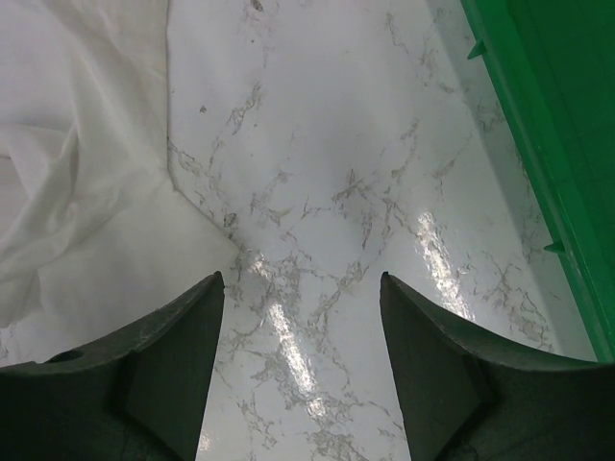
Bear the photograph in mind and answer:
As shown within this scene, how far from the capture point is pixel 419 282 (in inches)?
9.93

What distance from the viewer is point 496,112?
234 mm

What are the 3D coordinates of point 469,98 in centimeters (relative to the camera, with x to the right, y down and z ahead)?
(10.4, -8.4, 23.6)

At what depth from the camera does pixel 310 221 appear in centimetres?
26.3

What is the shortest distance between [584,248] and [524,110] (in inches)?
2.80

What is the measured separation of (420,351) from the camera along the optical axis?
9.9 centimetres

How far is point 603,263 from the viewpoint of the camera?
0.573ft

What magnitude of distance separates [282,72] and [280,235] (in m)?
0.113

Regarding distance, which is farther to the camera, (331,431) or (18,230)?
(18,230)

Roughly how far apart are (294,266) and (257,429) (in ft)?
0.431

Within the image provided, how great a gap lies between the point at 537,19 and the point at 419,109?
84mm

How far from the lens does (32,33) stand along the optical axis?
0.294 m

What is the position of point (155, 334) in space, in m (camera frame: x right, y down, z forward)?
(-0.035, 0.024, 0.087)

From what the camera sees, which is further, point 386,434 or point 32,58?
point 32,58

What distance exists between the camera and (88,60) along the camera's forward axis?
0.286 metres

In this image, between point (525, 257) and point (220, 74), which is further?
point (220, 74)

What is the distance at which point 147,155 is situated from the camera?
283 mm
